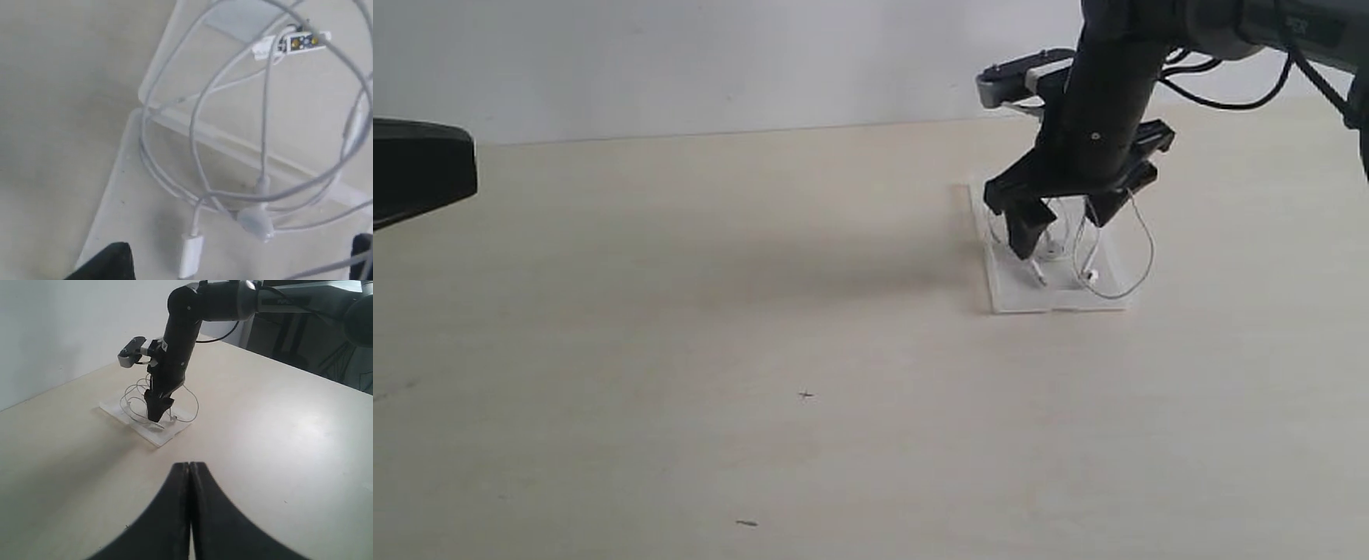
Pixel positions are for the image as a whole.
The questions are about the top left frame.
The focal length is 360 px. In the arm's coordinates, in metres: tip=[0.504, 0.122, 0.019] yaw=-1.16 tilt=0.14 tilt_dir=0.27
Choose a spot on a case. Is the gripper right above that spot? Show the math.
Case: at (119, 222)
Spot straight below the gripper: (236, 223)
Error right in the picture ≈ -0.050 m
Error up in the picture ≈ -0.001 m
Picture right, in the arm's axes = (cos(yaw), sin(yaw)) = (cos(-1.16), sin(-1.16)) = (0.399, -0.917)
Picture up, in the arm's axes = (-sin(yaw), cos(yaw)) = (0.917, 0.399)
Move = error right × picture right + error up × picture up = -0.050 × (0.399, -0.917) + (-0.001) × (0.917, 0.399) = (-0.021, 0.045) m
Goal = tip + move = (0.504, 0.122) + (-0.021, 0.045) = (0.483, 0.167) m
Length of the move = √((-0.021)² + 0.045²) = 0.050 m
Lined up (within 0.02 m)? 0.050 ≥ 0.02, so no
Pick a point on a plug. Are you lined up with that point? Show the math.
Plug: at (189, 261)
Spot straight below the gripper: (236, 223)
Error right in the picture ≈ -0.020 m
Error up in the picture ≈ -0.018 m
Picture right, in the arm's axes = (cos(yaw), sin(yaw)) = (cos(-1.16), sin(-1.16)) = (0.399, -0.917)
Picture up, in the arm's axes = (-sin(yaw), cos(yaw)) = (0.917, 0.399)
Move = error right × picture right + error up × picture up = -0.020 × (0.399, -0.917) + (-0.018) × (0.917, 0.399) = (-0.024, 0.011) m
Goal = tip + move = (0.504, 0.122) + (-0.024, 0.011) = (0.480, 0.133) m
Length of the move = √((-0.024)² + 0.011²) = 0.026 m
Lined up (within 0.02 m)? 0.026 ≥ 0.02, so no
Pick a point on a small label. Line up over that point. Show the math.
Small label: at (296, 44)
Spot straight below the gripper: (236, 223)
Error right in the picture ≈ 0.022 m
Error up in the picture ≈ 0.073 m
Picture right, in the arm's axes = (cos(yaw), sin(yaw)) = (cos(-1.16), sin(-1.16)) = (0.399, -0.917)
Picture up, in the arm's axes = (-sin(yaw), cos(yaw)) = (0.917, 0.399)
Move = error right × picture right + error up × picture up = 0.022 × (0.399, -0.917) + 0.073 × (0.917, 0.399) = (0.076, 0.009) m
Goal = tip + move = (0.504, 0.122) + (0.076, 0.009) = (0.580, 0.131) m
Length of the move = √(0.076² + 0.009²) = 0.077 m
Lined up already (within 0.02 m)? 0.077 ≥ 0.02, so no
